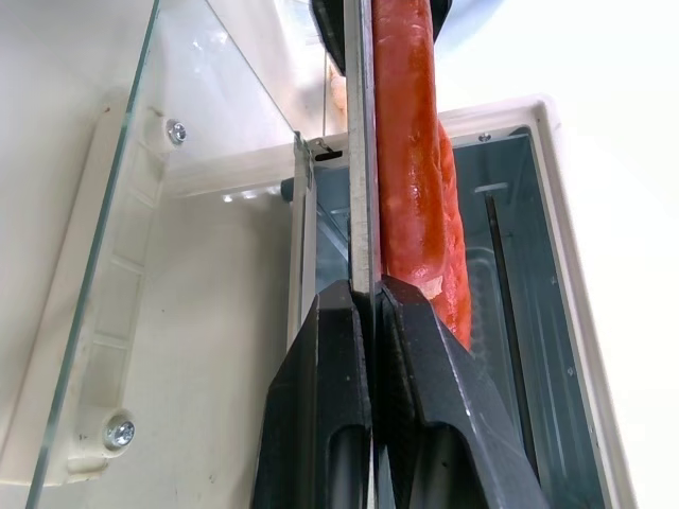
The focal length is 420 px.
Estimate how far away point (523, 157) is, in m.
0.277
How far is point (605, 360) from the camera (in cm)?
20.9
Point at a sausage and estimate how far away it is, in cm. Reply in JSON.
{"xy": [408, 177], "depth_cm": 10.1}
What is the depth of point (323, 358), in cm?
6.4
